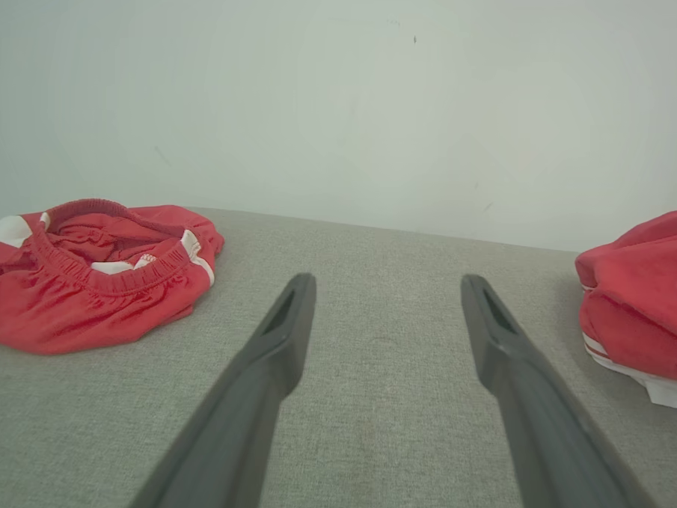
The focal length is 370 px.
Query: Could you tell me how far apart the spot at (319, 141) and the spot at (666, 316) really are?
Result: 52.9 centimetres
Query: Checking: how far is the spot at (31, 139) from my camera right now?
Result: 64.5 centimetres
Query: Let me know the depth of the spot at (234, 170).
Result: 64.6 centimetres
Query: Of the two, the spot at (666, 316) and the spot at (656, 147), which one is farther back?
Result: The spot at (656, 147)
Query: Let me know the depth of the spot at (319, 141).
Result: 61.6 centimetres
